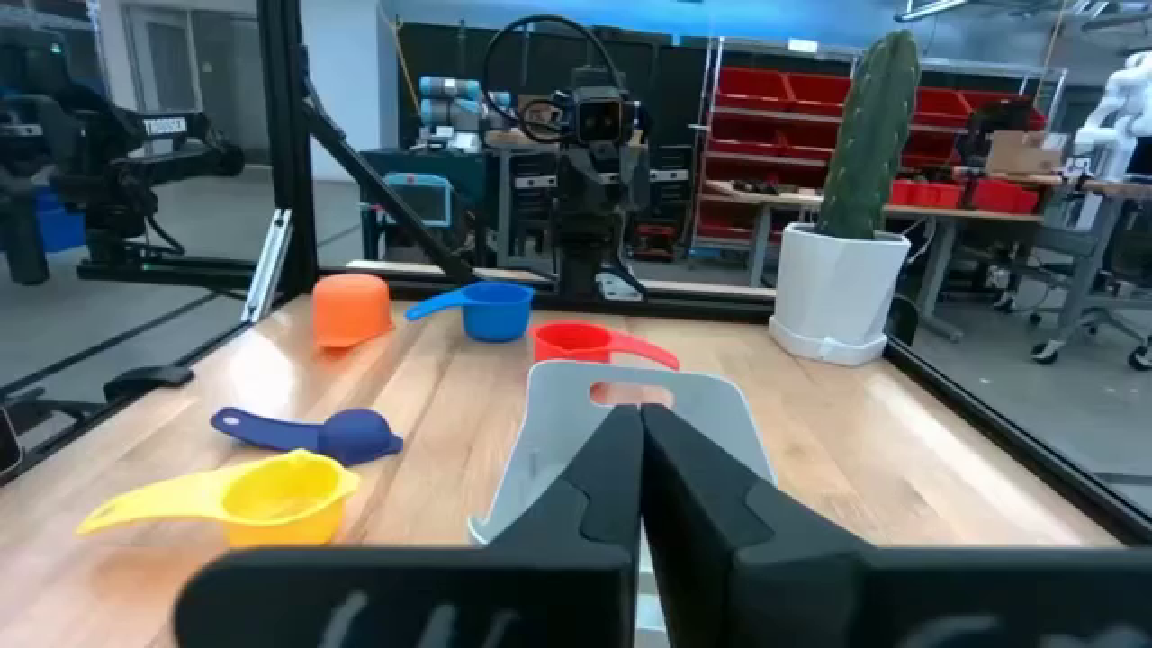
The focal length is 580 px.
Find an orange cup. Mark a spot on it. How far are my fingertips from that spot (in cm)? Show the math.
Where the fingertips would meet: pixel (635, 426), depth ≈ 10.9 cm
Orange cup: pixel (350, 296), depth ≈ 59.8 cm
Forward = object depth − fingertip depth = 59.8 − 10.9 = 48.9 cm
Right of the fingertips ≈ -24.6 cm
Down from the fingertips ≈ -5.1 cm
Straight-line distance = √(forward² + right² + down²) = √(48.9² + (-24.6)² + (-5.1)²) = 55.0 cm
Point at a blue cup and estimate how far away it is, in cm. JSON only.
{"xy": [494, 303], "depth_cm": 60.6}
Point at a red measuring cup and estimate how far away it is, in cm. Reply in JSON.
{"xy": [569, 341], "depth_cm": 55.4}
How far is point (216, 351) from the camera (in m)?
0.560
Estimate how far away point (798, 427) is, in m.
0.500
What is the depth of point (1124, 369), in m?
3.025
